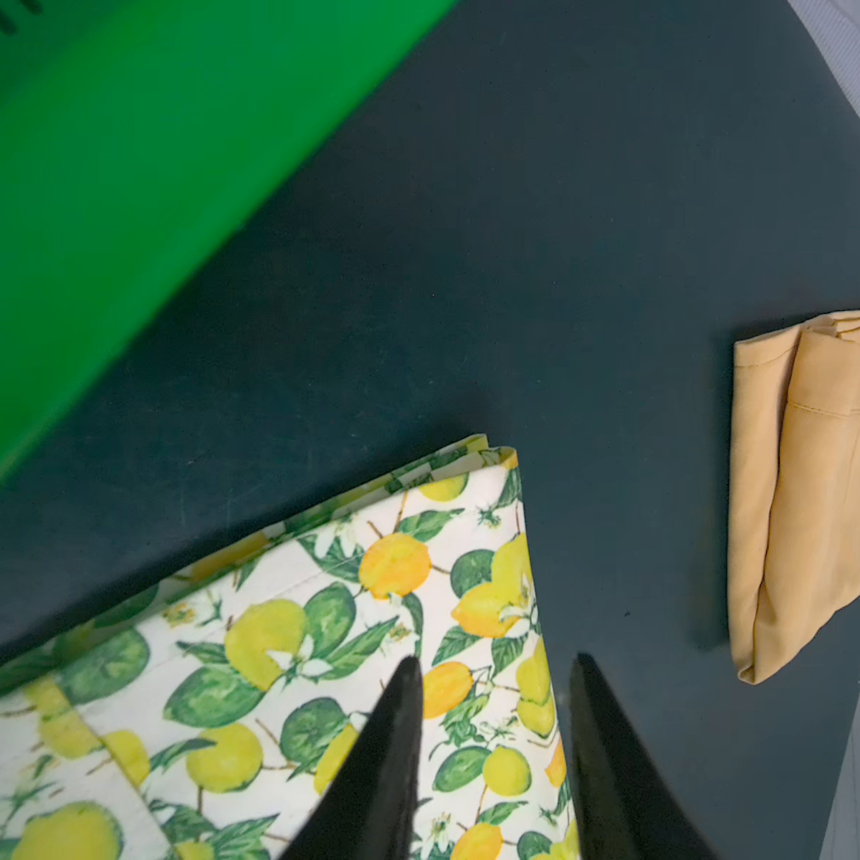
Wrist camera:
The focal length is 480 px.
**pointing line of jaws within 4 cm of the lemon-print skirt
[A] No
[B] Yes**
[A]

